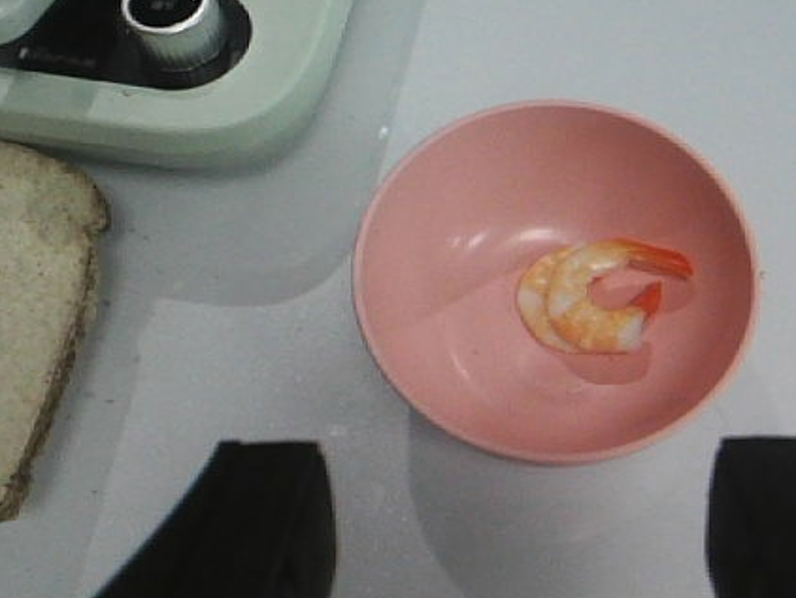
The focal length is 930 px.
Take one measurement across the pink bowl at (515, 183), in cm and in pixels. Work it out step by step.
Real span ≈ 13.3 cm
Edge pixels: (355, 282), (757, 282)
Span in pixels = 757 - 355 = 402 px
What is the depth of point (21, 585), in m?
0.319
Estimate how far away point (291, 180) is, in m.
0.394
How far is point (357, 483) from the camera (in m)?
0.334
